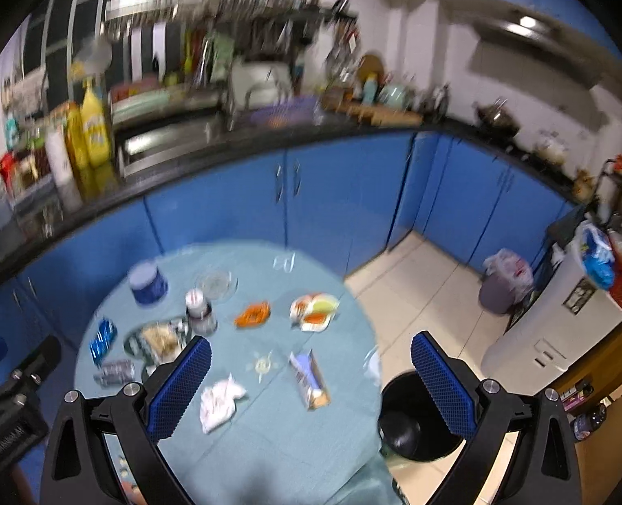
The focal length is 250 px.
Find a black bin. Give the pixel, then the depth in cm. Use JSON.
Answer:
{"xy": [413, 424], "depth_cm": 55.9}

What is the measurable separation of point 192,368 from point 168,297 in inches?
16.10

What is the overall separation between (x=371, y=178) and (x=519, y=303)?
1.083 m

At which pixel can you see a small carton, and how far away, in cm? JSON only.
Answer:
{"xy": [309, 379], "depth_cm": 31.3}

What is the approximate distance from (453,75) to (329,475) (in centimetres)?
217.2

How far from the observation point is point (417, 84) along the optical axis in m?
1.334

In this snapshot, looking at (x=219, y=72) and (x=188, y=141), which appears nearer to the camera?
(x=219, y=72)

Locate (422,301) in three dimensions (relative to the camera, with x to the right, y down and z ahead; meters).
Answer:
(0.586, 0.254, 1.211)

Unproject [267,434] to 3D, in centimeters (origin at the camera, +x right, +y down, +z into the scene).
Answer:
(-5.6, 23.5, 25.9)

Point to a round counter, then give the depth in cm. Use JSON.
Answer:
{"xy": [270, 436], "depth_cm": 25.7}

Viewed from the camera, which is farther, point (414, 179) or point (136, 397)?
point (414, 179)

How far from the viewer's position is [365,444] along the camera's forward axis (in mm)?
251

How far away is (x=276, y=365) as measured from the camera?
340 mm

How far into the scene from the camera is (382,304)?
1.191 m

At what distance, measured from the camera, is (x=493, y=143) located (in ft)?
3.558

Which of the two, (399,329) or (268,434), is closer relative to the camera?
(268,434)

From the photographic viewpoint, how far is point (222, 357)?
1.126 feet

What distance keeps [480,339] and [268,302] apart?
1.170 metres

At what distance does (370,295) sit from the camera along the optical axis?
1.232 meters

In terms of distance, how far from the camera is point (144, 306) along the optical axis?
402 mm
